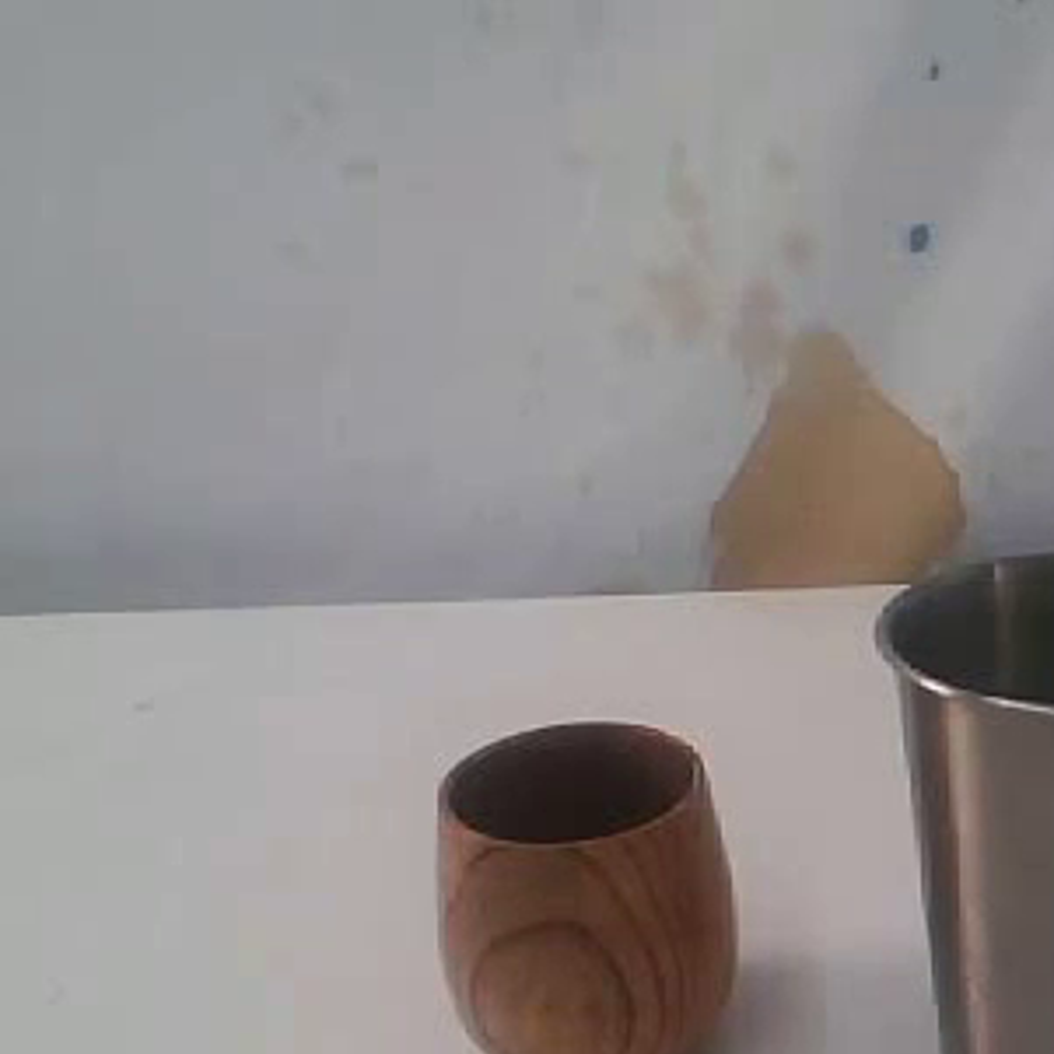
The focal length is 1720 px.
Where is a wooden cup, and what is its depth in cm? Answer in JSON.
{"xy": [579, 845], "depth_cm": 39.2}
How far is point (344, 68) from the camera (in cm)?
64.1
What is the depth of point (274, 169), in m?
0.658
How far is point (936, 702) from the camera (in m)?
0.359
